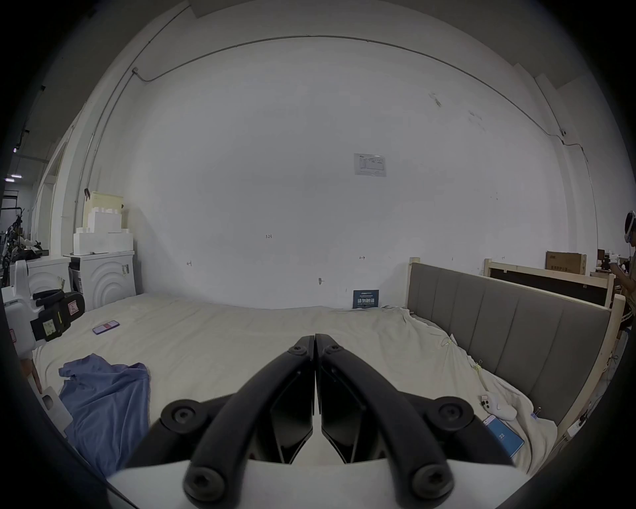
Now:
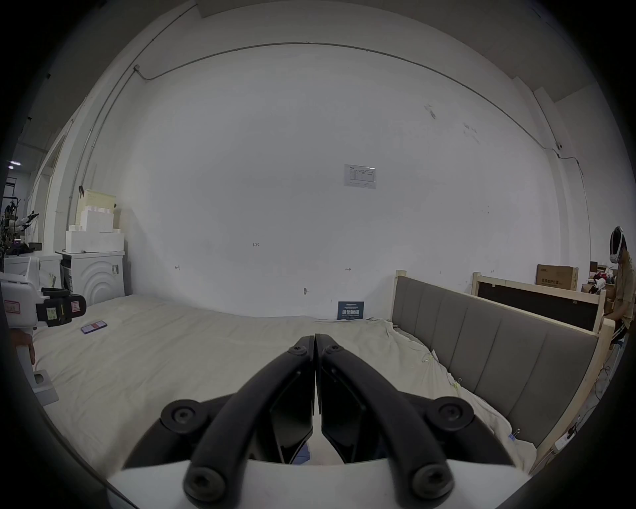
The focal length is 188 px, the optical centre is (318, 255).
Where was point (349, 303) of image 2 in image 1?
[364, 292]
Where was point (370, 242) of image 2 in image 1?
[383, 230]
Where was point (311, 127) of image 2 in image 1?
[318, 118]
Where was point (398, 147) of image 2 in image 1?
[406, 135]
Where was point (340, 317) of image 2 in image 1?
[355, 306]
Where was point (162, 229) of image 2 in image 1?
[172, 226]
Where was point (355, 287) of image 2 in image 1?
[369, 275]
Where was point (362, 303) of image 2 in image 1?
[377, 291]
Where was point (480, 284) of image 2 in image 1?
[492, 271]
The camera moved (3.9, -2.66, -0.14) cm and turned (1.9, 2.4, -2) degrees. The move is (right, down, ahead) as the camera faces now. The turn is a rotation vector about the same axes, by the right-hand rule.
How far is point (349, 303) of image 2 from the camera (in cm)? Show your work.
Match in image 1: (364, 292)
Lens distortion: small
Without the rotation = (364, 292) rotated by (-1.9, -2.4, 2) degrees = (355, 300)
Parallax in x = 355 - 349 = 6 px, too small to triangulate
Depth by eye ≈ 123.6 cm
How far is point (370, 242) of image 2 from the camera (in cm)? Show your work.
Match in image 1: (383, 230)
Lens distortion: small
Without the rotation = (383, 230) rotated by (-1.9, -2.4, 2) degrees = (375, 239)
Parallax in x = 375 - 370 = 5 px, too small to triangulate
Depth by eye ≈ 123.5 cm
